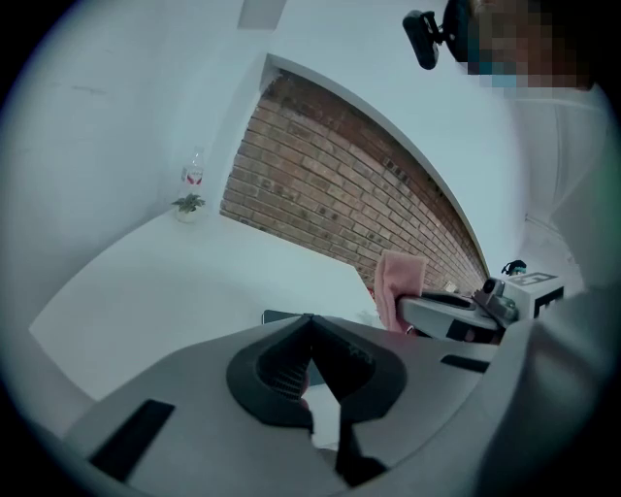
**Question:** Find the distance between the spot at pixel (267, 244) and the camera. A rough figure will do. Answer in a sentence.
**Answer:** The distance from the camera to the spot at pixel (267, 244) is 511 millimeters.

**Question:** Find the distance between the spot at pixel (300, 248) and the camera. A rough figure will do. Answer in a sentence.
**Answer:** The distance from the camera to the spot at pixel (300, 248) is 603 millimeters.

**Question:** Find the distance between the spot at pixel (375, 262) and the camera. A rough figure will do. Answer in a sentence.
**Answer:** The distance from the camera to the spot at pixel (375, 262) is 999 millimeters.

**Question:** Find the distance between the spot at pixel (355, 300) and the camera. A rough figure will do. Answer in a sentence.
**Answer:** The distance from the camera to the spot at pixel (355, 300) is 475 millimeters.

